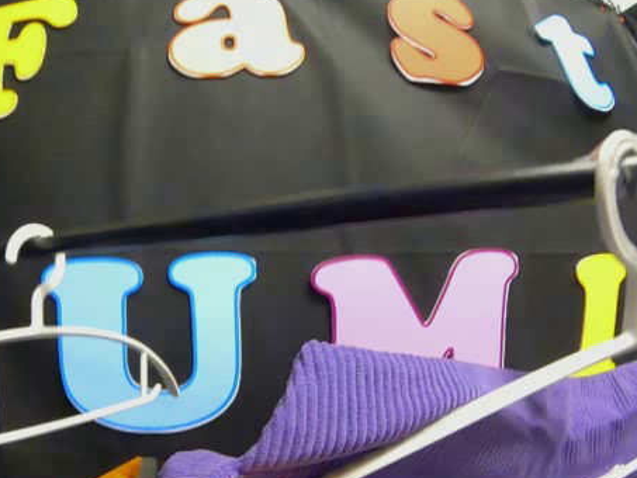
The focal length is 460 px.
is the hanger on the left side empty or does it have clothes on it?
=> it looks empty
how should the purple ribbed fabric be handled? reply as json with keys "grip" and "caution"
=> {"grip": "pinch a fold of the fabric gently", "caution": "don't yank it, it could stretch or snag on the hanger"}
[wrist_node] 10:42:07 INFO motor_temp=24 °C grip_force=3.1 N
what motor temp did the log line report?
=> 24 °C
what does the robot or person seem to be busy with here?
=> it looks like clothes are being hung on or taken off a rack with hangers.
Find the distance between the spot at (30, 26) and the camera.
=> Maybe 652mm.
